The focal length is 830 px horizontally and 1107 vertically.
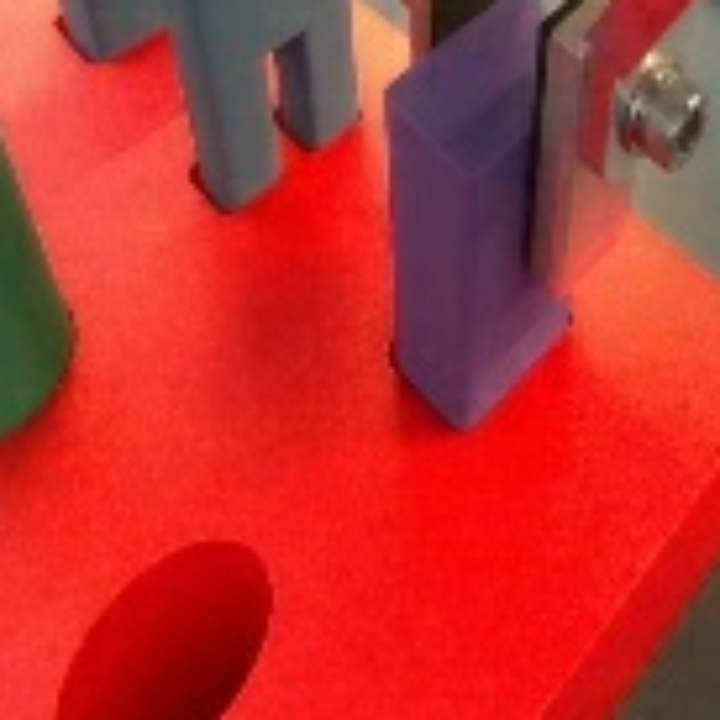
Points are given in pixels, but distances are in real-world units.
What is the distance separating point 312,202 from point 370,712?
0.308 feet

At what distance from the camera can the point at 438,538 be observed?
0.489 ft

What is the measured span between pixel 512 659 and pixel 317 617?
3.4 cm

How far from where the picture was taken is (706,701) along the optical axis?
17.4 centimetres

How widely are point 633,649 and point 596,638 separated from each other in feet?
0.097

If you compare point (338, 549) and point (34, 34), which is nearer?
point (338, 549)

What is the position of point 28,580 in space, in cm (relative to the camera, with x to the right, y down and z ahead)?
(-5.7, 2.9, 15.2)

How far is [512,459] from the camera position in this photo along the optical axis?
15.6cm

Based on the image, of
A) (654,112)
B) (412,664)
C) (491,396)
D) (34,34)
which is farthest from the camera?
(34,34)

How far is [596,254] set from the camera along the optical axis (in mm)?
138

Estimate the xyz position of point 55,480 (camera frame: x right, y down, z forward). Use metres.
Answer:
(-0.056, 0.017, 0.161)

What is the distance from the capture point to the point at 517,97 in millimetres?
131

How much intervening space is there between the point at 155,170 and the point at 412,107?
0.307ft

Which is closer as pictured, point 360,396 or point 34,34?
point 360,396

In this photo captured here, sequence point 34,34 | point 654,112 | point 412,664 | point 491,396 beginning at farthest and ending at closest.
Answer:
1. point 34,34
2. point 491,396
3. point 412,664
4. point 654,112

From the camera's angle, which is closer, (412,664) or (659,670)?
(412,664)

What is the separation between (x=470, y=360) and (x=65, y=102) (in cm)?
13.0

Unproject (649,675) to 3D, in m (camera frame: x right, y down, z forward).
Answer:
(0.065, 0.053, 0.179)

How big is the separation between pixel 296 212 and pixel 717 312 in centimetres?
9.6

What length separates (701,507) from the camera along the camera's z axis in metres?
0.152

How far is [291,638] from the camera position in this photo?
0.142m

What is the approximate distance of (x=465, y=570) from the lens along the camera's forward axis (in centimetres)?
14.6

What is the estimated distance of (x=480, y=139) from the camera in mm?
127
